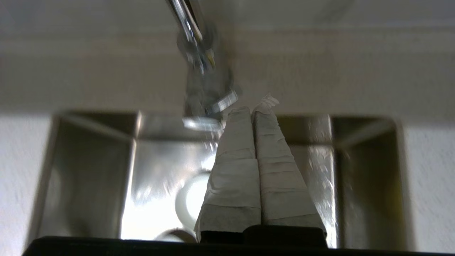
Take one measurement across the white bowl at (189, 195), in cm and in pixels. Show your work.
Physical size ≈ 11.0 cm
Edges: (182, 224), (195, 174)
Size in the image = sqrt((195 - 182)^2 + (224 - 174)^2) = 52 px
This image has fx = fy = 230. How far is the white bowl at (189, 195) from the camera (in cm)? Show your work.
Distance = focal length * physical size / size in the image = 230 * 11.0 / 52 = 48.7 cm
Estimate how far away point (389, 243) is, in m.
0.313
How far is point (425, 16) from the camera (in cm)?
27.4
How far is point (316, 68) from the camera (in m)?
0.328
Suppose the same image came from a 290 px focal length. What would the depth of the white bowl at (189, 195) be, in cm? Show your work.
Distance = focal length * physical size / size in the image = 290 * 11.0 / 52 = 61.3 cm
